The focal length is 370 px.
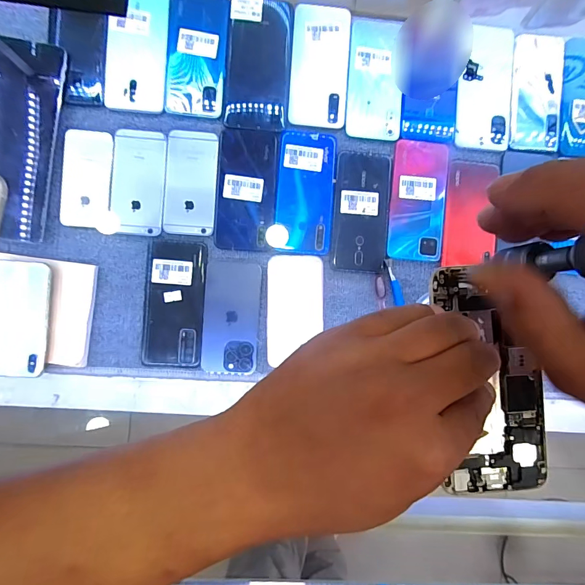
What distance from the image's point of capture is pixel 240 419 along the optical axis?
171 mm

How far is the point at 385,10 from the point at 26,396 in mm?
688

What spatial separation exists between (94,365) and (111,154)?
27.1 centimetres

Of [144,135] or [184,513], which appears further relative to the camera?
[144,135]

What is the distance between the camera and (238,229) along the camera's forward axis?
49.4cm

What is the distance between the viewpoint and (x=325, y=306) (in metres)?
0.490

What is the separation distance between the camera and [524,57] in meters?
0.512

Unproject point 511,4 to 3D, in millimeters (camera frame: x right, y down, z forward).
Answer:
(825, -1074, 1415)

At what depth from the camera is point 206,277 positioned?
488mm

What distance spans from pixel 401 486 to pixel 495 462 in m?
0.111

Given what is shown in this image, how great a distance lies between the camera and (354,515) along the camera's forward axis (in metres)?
0.146

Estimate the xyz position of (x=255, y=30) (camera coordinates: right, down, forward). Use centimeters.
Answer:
(-4.6, -34.2, 51.5)

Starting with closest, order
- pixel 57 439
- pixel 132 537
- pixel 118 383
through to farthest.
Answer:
pixel 132 537, pixel 118 383, pixel 57 439

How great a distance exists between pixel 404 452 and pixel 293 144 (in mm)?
447

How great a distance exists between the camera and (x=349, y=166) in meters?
0.503

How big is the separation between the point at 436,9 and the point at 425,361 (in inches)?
70.28

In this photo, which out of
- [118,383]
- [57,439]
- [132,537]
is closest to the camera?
[132,537]

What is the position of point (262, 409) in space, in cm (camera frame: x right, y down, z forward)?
(-1.3, 5.5, 16.9)

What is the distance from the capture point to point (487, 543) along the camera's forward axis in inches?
42.47

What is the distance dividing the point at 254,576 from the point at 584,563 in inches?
43.80

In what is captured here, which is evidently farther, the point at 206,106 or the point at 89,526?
the point at 206,106

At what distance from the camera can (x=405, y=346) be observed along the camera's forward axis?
0.543 ft

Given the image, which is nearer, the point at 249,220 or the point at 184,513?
the point at 184,513
